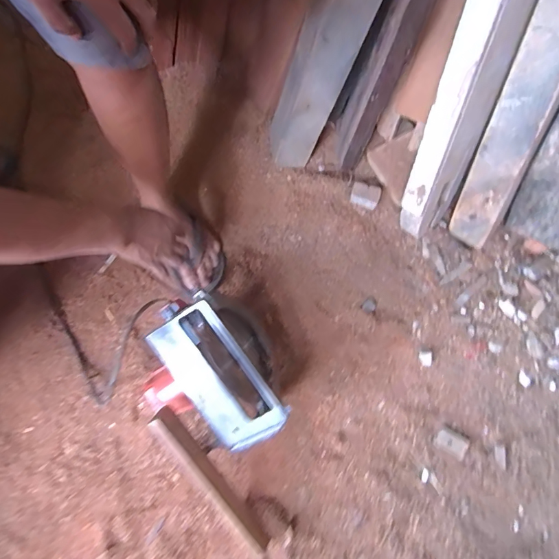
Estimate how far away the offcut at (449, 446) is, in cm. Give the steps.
Endpoints: (436, 433), (466, 452)
Real size ≈ 6.7 cm
Size in pixels = √((466 - 436)² + (452 - 433)²) = 36 px
Focal length ≈ 410 px
Distance from the camera = focal length × real size / size in pixels = 410 × 6.7 / 36 = 76.3 cm
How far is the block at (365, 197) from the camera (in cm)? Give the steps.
Endpoints: (350, 192), (380, 199)
Real size ≈ 6.7 cm
Size in pixels = √((380 - 350)² + (199 - 192)²) = 31 px
Distance from the camera = focal length × real size / size in pixels = 410 × 6.7 / 31 = 88.6 cm
